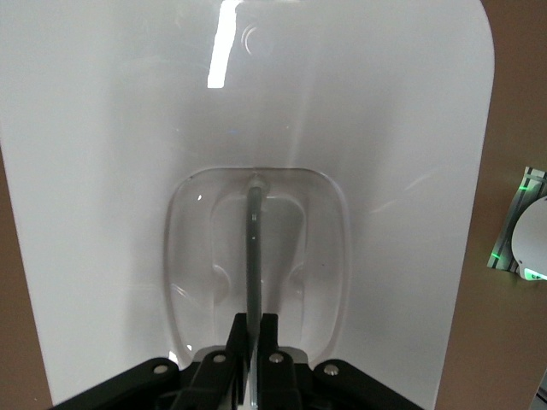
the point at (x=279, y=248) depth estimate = 17.5 cm
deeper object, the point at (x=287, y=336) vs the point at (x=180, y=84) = The point at (x=287, y=336)
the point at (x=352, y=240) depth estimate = 18.0 cm
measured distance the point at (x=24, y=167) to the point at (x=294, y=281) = 13.8 cm
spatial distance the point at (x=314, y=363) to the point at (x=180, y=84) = 16.5 cm
